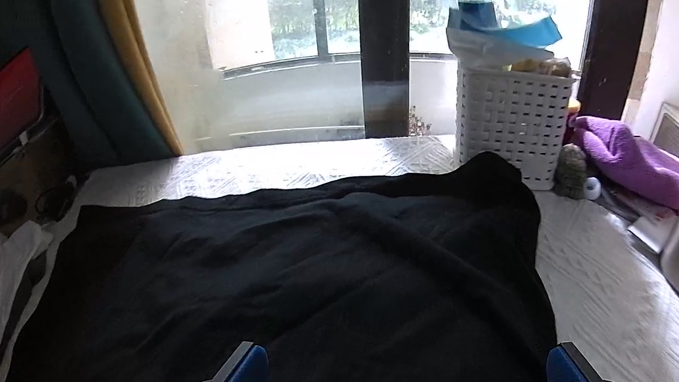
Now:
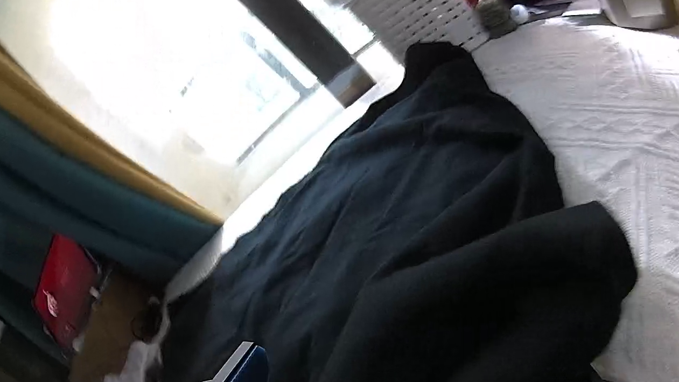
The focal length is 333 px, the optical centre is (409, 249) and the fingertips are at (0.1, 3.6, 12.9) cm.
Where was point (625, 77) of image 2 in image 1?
[645, 341]
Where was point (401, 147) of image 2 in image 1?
[430, 282]
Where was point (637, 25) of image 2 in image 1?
out of view
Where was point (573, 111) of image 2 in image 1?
[591, 348]
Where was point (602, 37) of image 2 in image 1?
[647, 279]
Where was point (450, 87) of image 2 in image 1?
[506, 243]
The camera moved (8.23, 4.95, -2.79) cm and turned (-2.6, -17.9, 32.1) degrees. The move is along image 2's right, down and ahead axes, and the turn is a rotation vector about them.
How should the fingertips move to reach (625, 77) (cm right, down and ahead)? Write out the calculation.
Match in image 1: (645, 341)
Lens distortion: too large to triangulate
Depth by eye: about 14.4 cm
Right of the camera: about 12.7 cm
Down from the camera: about -10.1 cm
From the fingertips = (right, down, depth) - fingertips = (12.7, -10.1, 14.4) - (0.1, 3.6, 12.9) = (12.6, -13.7, 1.5) cm
Would closing now pinch that exact spot? no
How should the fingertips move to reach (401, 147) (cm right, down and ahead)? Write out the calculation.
Match in image 1: (430, 282)
Lens distortion: small
Without the rotation = (430, 282) rotated by (2.6, 17.9, -32.1) degrees = (546, 222)
Shift in x = 546 - 401 = 145 px
Pixels from centre = 546 - 409 = 137 px
Depth = (focal length * move right - pixels from centre * move ahead) / shift = (333 * 8.23 - 137 * (-2.79)) / 145 = (2740.59 - (-382.23)) / 145 = 3122.82 / 145 = 21.5 cm
Right of the camera: about -0.5 cm
Down from the camera: about -6.8 cm
From the fingertips = (right, down, depth) - fingertips = (-0.5, -6.8, 21.5) - (0.1, 3.6, 12.9) = (-0.6, -10.4, 8.6) cm
Would closing now pinch that exact spot? no
